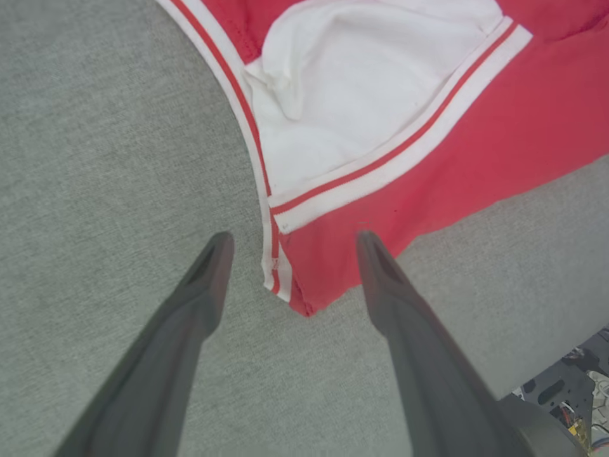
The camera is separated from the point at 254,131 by 6.0 inches.
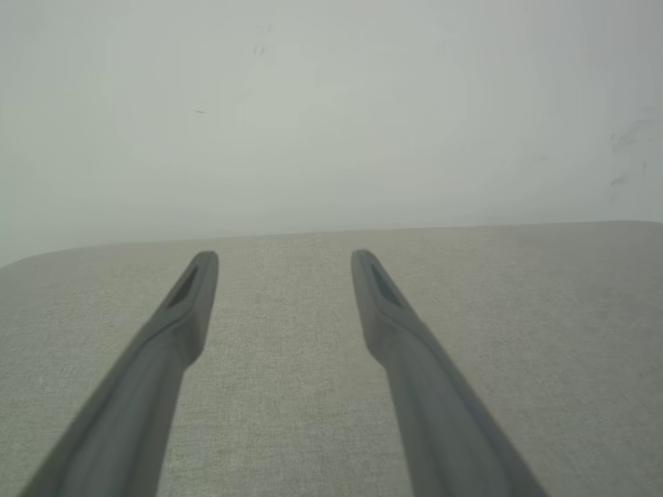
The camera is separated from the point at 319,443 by 8.7 inches.
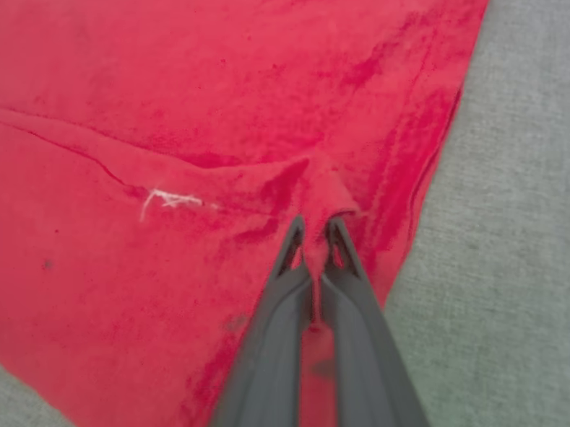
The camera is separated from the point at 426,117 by 5.2 inches.
